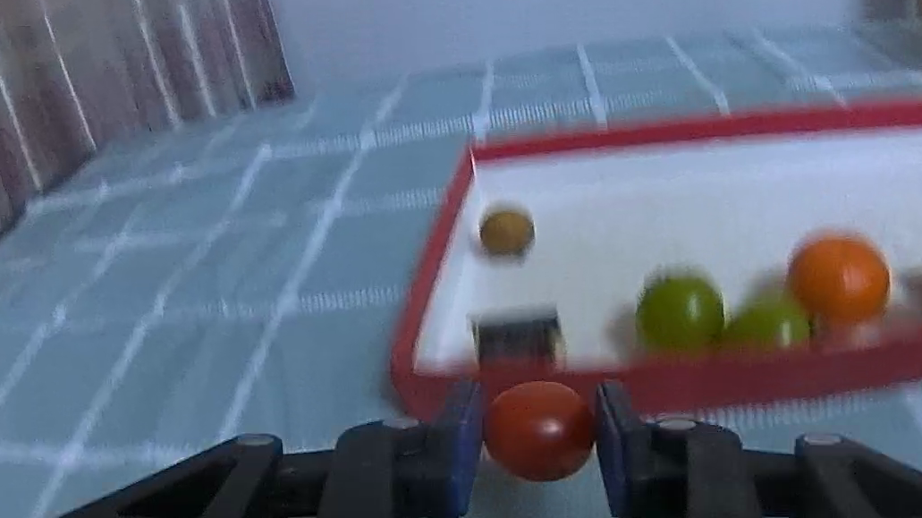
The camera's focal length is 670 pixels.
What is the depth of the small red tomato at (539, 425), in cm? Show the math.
Real size ~ 2.2 cm
Edges: (539, 381), (539, 481)
Size in pixels = 481 - 381 = 100 px
Distance from the camera = focal length * real size / size in pixels = 670 * 2.2 / 100 = 14.7 cm
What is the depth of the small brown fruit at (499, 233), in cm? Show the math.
Real size ~ 2.6 cm
Edges: (479, 233), (534, 233)
Size in pixels = 534 - 479 = 55 px
Distance from the camera = focal length * real size / size in pixels = 670 * 2.6 / 55 = 31.7 cm
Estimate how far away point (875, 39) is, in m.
0.586
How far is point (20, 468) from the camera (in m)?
0.230
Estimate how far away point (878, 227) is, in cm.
30.6
